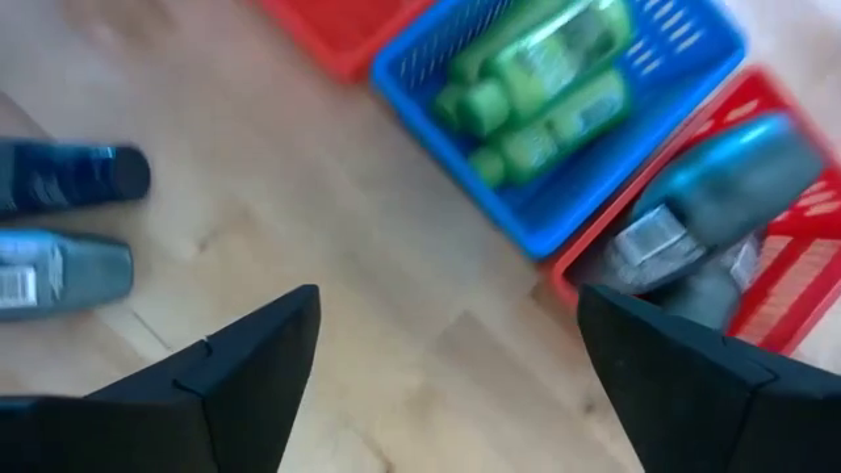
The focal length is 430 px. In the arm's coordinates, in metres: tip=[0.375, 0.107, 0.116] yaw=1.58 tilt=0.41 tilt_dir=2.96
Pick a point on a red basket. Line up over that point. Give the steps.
Red basket: at (789, 289)
Spot straight below the gripper: (418, 278)
Offset right in the picture: about 0.195 m
Offset up in the picture: about -0.006 m
Picture right, in the arm's axes = (cos(yaw), sin(yaw)) = (cos(1.58), sin(1.58)) = (-0.009, 1.000)
Picture up, in the arm's axes = (-sin(yaw), cos(yaw)) = (-1.000, -0.009)
Move = offset right * picture right + offset up * picture up = 0.195 * (-0.009, 1.000) + (-0.006) * (-1.000, -0.009) = (0.004, 0.195) m
New position = tip + move = (0.375, 0.107) + (0.004, 0.195) = (0.379, 0.302) m
Distance to move = sqrt(0.004^2 + 0.195^2) = 0.195 m
Lined up before moving (within 0.02 m)? 0.195 >= 0.02, so no
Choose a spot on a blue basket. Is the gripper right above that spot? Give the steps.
Blue basket: at (657, 118)
Spot straight below the gripper: (418, 278)
Offset right in the picture: about 0.116 m
Offset up in the picture: about 0.080 m
Picture right, in the arm's axes = (cos(yaw), sin(yaw)) = (cos(1.58), sin(1.58)) = (-0.009, 1.000)
Picture up, in the arm's axes = (-sin(yaw), cos(yaw)) = (-1.000, -0.009)
Move = offset right * picture right + offset up * picture up = 0.116 * (-0.009, 1.000) + 0.080 * (-1.000, -0.009) = (-0.081, 0.115) m
New position = tip + move = (0.375, 0.107) + (-0.081, 0.115) = (0.294, 0.222) m
Distance to move = sqrt((-0.081)^2 + 0.115^2) = 0.141 m
Lined up (within 0.02 m)? 0.141 >= 0.02, so no
